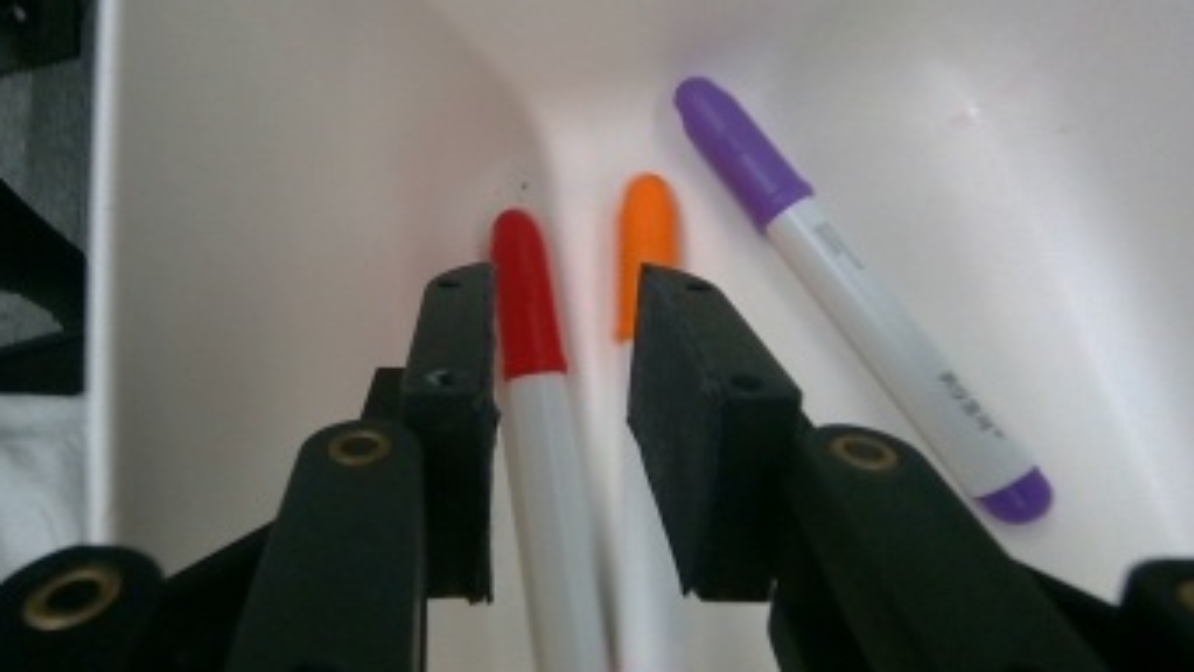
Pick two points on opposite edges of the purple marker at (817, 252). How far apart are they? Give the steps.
Actual size ≈ 13.5 cm
Edges: (681, 84), (1033, 520)
Size in pixels = sqrt((1033 - 681)^2 + (520 - 84)^2) = 560 px
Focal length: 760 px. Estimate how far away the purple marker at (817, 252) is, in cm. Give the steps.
Depth = focal length * actual size / size in pixels = 760 * 13.5 / 560 = 18.3 cm
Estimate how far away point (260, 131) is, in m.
0.114
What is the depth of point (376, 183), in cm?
15.3
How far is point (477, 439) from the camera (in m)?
0.073
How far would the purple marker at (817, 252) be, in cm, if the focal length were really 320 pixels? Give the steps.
Depth = focal length * actual size / size in pixels = 320 * 13.5 / 560 = 7.7 cm
